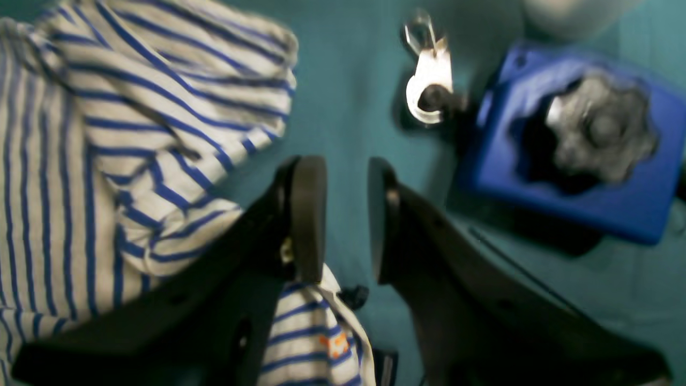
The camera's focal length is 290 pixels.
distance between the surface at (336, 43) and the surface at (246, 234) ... 18 centimetres
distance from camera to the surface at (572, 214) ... 18 centimetres
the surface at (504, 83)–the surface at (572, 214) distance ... 9 centimetres
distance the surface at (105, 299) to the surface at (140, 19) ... 20 centimetres
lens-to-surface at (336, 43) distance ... 21 centimetres
